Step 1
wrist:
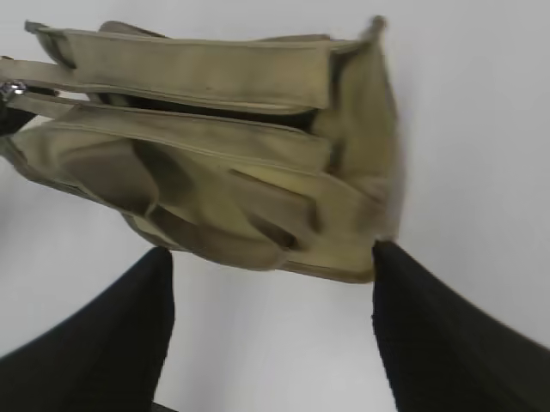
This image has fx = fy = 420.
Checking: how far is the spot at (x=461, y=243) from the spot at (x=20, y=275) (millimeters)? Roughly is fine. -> 469 millimetres
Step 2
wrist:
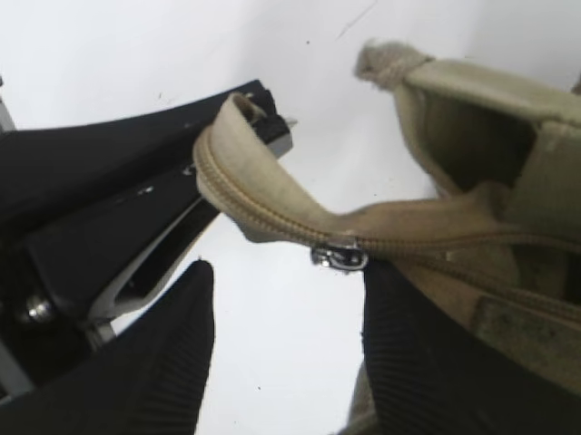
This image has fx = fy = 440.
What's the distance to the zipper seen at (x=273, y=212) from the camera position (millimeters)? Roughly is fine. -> 104 millimetres
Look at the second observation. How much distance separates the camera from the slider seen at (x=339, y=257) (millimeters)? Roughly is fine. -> 106 millimetres
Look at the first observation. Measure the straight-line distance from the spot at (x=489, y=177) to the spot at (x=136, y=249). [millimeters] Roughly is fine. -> 349 millimetres
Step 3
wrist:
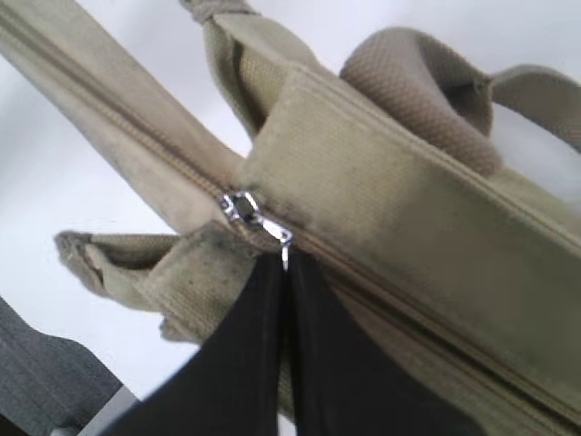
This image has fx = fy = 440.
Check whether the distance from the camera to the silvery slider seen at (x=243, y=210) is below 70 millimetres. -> No
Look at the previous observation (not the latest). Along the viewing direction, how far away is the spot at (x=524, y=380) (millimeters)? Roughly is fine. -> 67 millimetres
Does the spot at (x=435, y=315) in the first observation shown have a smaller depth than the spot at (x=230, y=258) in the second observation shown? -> Yes
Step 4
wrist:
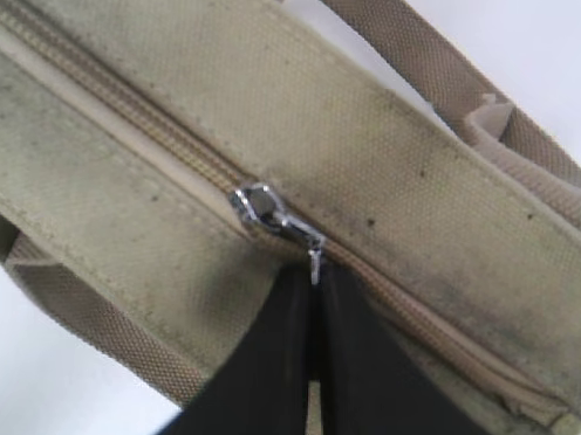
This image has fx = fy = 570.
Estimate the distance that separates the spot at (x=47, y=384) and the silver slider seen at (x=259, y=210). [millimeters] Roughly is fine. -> 261 millimetres
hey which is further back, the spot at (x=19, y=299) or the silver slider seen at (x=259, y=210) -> The spot at (x=19, y=299)
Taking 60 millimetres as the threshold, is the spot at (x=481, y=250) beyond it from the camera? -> Yes
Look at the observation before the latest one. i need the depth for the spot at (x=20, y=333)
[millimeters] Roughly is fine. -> 1245 millimetres
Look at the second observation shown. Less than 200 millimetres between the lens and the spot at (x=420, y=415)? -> Yes
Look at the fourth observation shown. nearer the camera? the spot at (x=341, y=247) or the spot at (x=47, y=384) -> The spot at (x=341, y=247)
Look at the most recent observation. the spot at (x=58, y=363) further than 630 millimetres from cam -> No
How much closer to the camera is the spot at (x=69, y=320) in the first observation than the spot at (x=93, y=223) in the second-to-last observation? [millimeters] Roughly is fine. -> 280 millimetres
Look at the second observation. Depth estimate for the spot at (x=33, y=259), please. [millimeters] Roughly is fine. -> 112 millimetres
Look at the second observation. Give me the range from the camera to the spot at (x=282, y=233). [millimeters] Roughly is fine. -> 105 millimetres
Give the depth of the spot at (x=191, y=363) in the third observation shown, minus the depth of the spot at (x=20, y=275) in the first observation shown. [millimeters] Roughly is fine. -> -411 millimetres
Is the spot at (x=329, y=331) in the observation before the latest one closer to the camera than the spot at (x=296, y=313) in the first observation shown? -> Yes
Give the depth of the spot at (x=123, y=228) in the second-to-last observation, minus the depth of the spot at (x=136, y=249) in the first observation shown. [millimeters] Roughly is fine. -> -96 millimetres
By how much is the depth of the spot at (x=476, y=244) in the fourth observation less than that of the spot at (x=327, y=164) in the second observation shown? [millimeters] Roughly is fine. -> 180 millimetres
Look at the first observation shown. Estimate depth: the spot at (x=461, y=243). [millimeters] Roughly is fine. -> 359 millimetres
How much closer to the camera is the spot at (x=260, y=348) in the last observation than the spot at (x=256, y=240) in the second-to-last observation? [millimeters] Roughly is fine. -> 30 millimetres
